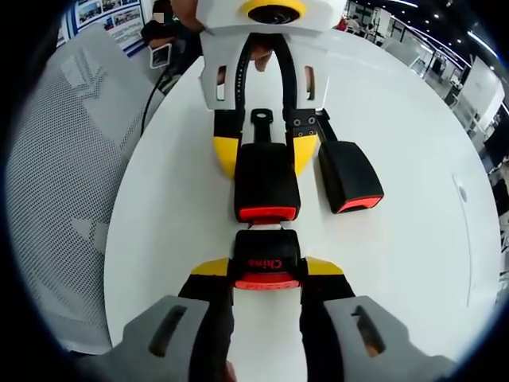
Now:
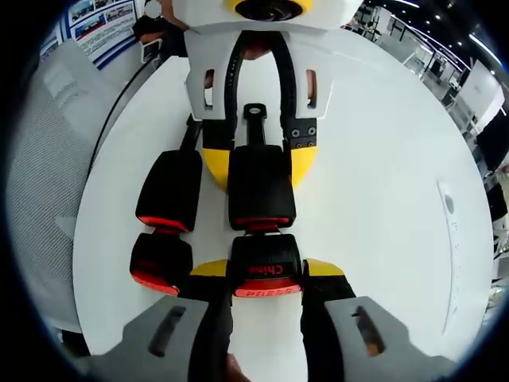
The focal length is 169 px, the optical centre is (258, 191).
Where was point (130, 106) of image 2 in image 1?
[170, 99]
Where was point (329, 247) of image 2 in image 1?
[391, 225]
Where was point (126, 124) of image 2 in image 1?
[171, 116]
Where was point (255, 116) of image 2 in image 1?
moved
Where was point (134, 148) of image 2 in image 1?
[193, 139]
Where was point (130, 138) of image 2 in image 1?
[184, 130]
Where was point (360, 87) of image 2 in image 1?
[383, 94]
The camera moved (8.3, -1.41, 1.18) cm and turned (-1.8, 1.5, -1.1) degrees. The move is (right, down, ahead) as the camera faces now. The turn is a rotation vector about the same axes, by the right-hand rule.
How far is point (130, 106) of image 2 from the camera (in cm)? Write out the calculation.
In image 1: (170, 99)
Lens distortion: too large to triangulate
Depth by eye ≈ 22.2 cm
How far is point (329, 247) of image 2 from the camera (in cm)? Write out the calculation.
In image 1: (391, 225)
Lens distortion: too large to triangulate
Depth by eye ≈ 14.2 cm
